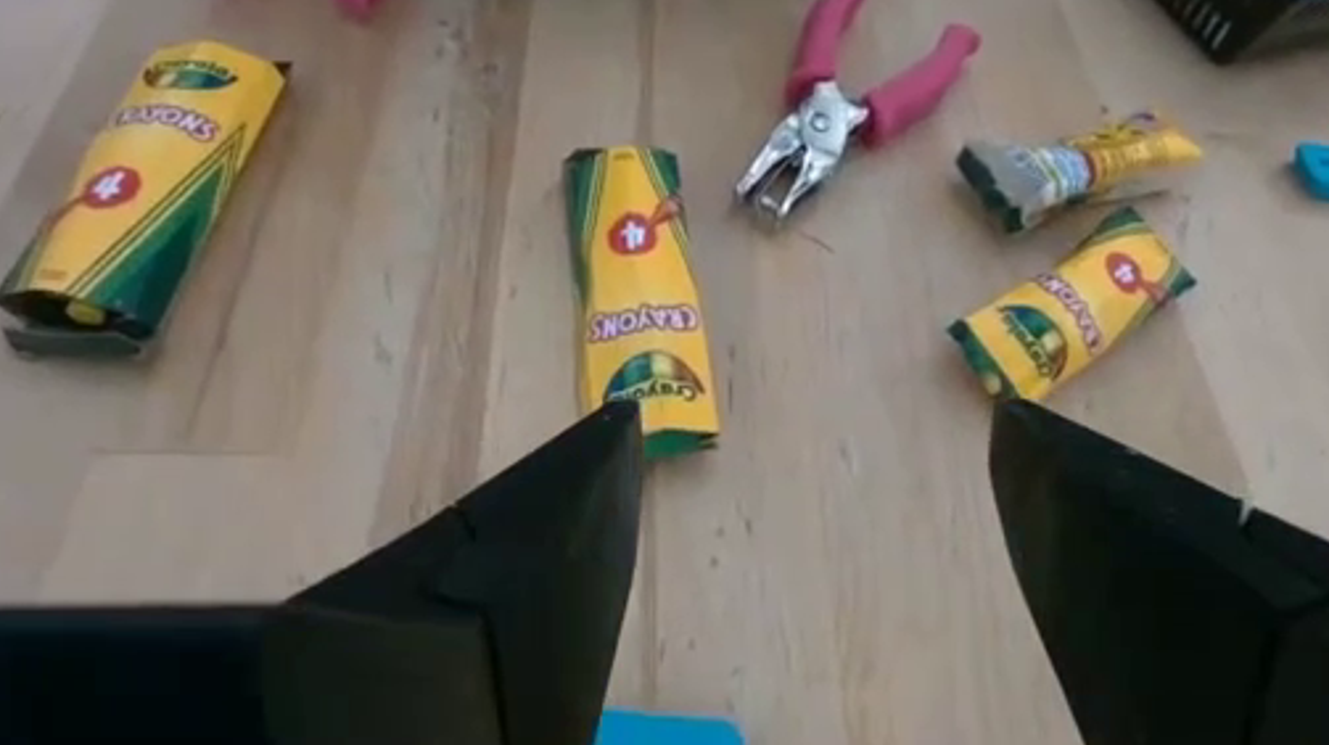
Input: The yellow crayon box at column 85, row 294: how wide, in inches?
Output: The yellow crayon box at column 85, row 294: about 1.5 inches.
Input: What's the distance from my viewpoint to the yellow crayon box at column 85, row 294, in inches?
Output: Its depth is about 8.4 inches.
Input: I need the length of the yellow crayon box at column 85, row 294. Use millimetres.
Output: Roughly 104 millimetres at its longest.
